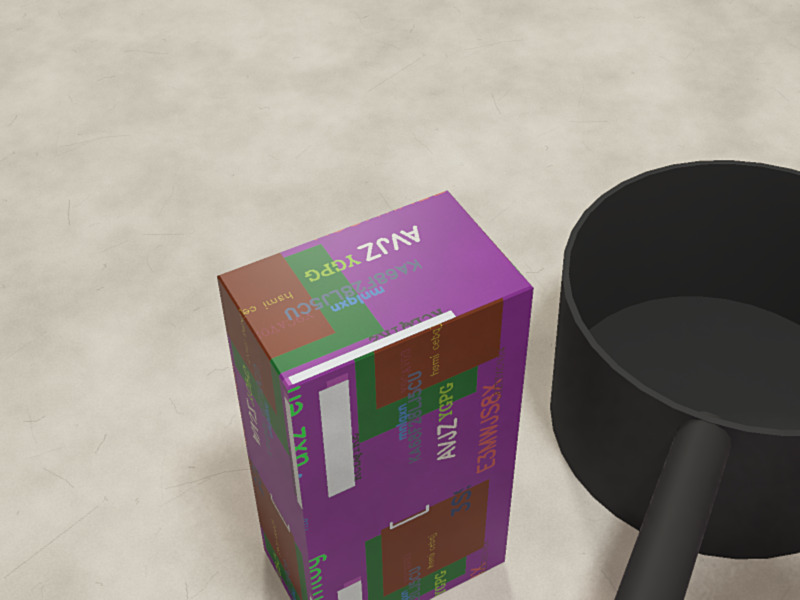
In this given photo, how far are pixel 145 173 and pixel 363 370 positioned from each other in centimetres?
38.1

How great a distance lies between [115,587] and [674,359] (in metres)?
0.299

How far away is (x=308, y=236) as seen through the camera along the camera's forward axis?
2.222 ft

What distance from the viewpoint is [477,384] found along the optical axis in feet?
1.378

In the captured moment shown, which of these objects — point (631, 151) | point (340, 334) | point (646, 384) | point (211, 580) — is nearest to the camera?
point (340, 334)

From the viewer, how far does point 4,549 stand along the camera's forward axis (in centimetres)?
53.4

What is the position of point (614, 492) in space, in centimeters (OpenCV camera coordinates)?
(9.8, 8.8, 53.2)

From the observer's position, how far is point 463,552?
500 mm

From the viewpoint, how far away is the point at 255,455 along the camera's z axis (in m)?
0.463

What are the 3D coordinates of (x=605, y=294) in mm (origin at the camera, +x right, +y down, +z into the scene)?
(108, -3, 610)

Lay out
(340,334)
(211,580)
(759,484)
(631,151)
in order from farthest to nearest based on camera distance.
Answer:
(631,151), (211,580), (759,484), (340,334)

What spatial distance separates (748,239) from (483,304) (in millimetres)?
261

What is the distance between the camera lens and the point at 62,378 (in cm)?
60.4

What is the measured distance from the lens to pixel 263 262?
0.407 meters

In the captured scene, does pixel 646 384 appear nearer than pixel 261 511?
No

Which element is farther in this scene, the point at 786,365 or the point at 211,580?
the point at 786,365

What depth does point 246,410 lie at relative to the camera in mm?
445

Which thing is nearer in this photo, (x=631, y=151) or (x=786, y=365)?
(x=786, y=365)

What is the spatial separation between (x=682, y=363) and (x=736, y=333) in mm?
38

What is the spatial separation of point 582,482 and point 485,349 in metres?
0.171

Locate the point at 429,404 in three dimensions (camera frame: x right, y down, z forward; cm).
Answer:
(1.0, 3.7, 41.3)

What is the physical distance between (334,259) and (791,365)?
0.985ft

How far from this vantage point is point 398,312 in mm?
390
